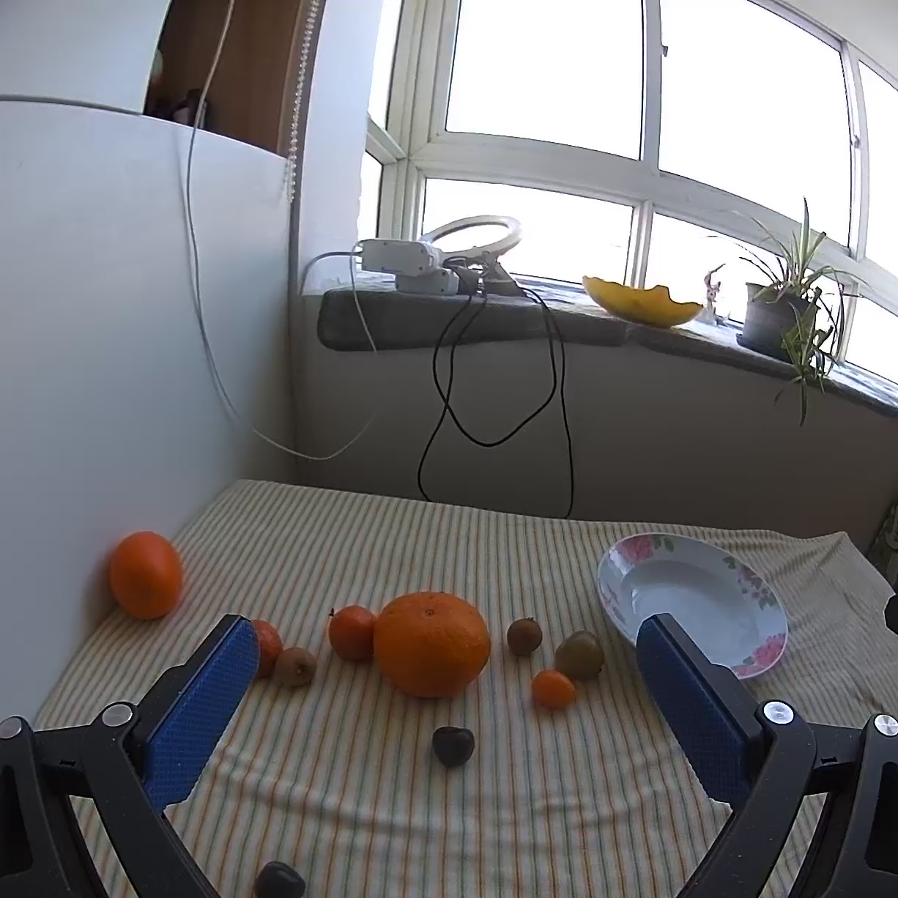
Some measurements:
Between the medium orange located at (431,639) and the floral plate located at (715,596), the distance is 27.0 cm.
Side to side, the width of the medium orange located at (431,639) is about 7.1 cm.
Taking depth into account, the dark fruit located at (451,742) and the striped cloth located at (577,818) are 8.5 cm apart.
